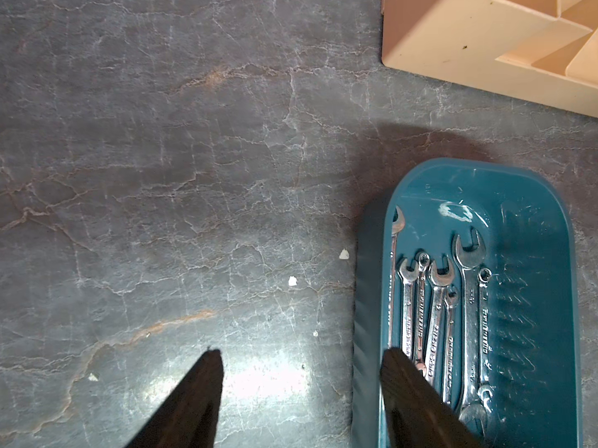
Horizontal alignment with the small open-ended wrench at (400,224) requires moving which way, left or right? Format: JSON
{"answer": "right"}
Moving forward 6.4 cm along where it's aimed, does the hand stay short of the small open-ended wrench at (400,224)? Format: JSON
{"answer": true}
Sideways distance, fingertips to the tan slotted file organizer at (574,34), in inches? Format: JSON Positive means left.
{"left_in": -9.3}
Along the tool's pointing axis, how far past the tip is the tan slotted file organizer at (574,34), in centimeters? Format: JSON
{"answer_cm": 21.5}
